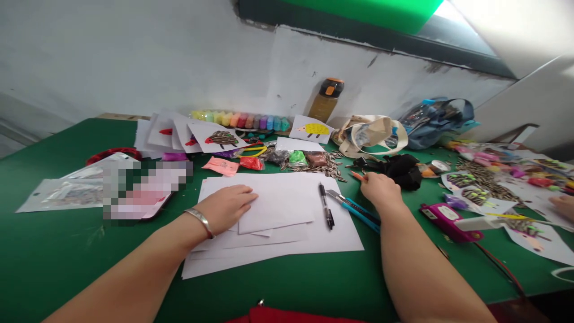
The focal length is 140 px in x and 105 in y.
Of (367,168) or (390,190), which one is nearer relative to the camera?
(390,190)

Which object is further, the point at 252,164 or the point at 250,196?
the point at 252,164

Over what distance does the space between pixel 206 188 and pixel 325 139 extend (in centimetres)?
42.3

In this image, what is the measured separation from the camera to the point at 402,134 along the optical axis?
0.460 meters

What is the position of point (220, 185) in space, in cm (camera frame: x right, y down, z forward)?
(-15.0, 7.3, 32.1)

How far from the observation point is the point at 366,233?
0.931ft

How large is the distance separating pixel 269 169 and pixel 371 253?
0.304 m

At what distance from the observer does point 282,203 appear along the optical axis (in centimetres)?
30.2

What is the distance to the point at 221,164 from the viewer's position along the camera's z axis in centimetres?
35.6

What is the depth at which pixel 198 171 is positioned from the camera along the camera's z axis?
333 millimetres

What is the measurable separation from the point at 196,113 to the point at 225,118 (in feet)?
0.273

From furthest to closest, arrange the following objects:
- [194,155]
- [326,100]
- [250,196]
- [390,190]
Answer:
1. [326,100]
2. [194,155]
3. [390,190]
4. [250,196]

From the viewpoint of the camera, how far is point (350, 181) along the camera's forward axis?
0.393 meters

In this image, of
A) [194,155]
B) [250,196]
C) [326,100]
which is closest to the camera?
[250,196]

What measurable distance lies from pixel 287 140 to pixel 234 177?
24.1 cm

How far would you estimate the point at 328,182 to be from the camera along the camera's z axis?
371 mm

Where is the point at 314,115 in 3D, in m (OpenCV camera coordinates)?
(0.100, -0.212, 0.476)

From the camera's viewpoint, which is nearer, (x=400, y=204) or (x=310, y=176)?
(x=400, y=204)

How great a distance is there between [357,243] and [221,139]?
17.23 inches

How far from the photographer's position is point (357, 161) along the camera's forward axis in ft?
1.400

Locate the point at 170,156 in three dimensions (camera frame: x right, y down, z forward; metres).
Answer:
(-0.281, -0.016, 0.337)

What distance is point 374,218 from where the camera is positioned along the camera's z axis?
30.2 centimetres

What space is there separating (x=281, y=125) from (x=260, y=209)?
370mm
